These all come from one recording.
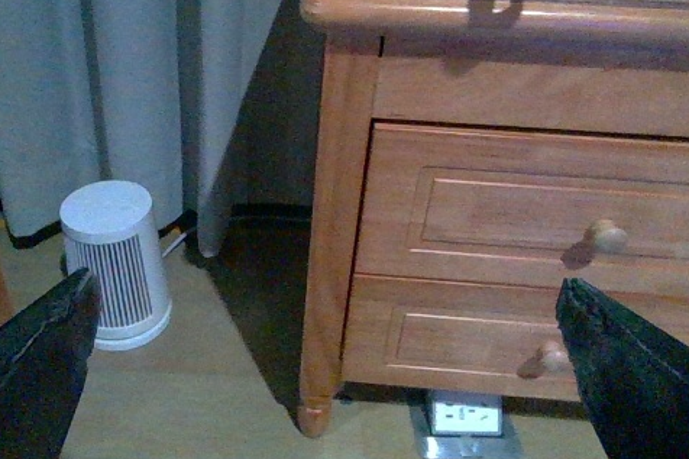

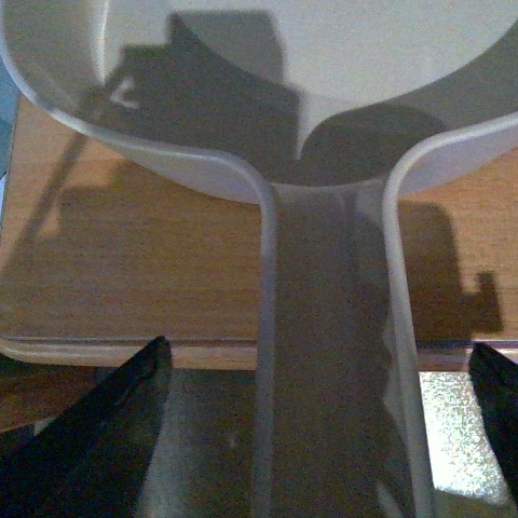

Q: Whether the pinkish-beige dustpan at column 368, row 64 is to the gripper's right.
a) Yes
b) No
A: a
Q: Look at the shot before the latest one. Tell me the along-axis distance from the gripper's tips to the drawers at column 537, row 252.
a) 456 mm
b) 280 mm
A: b
